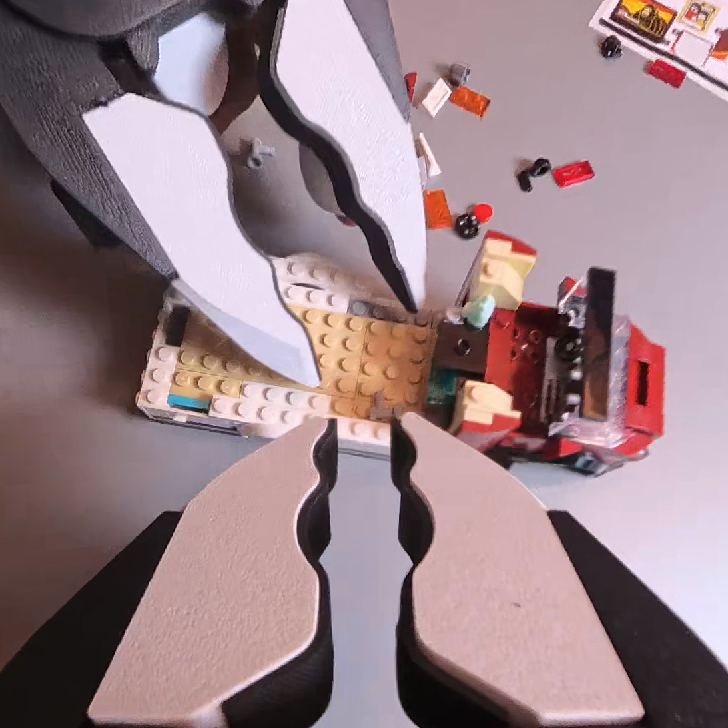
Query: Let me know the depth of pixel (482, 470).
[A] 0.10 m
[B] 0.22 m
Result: [A] 0.10 m
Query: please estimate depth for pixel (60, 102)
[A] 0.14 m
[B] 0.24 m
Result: [A] 0.14 m
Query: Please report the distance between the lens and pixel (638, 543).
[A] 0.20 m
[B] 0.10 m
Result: [A] 0.20 m
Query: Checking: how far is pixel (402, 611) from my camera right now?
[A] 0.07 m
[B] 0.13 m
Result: [A] 0.07 m
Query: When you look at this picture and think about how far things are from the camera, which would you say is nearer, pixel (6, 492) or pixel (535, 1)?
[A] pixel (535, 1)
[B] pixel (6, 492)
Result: [B] pixel (6, 492)
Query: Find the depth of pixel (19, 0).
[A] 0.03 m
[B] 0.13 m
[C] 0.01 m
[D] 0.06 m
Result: [B] 0.13 m
